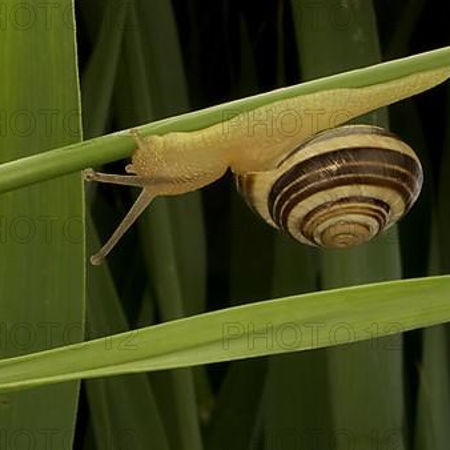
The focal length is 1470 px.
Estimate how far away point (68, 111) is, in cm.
15.6
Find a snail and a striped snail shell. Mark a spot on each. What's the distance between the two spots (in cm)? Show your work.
Snail: pixel (292, 163), depth ≈ 17.6 cm
Striped snail shell: pixel (337, 187), depth ≈ 17.2 cm
Offset in the image plane ≈ 0.6 cm
Depth offset = 17.6 - 17.2 = 0.4 cm
Straight-line distance = √(offset in the image plane² + depth offset²) = √(0.6² + 0.4²) = 0.7 cm
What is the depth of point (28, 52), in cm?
15.4
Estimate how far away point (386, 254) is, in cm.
19.9
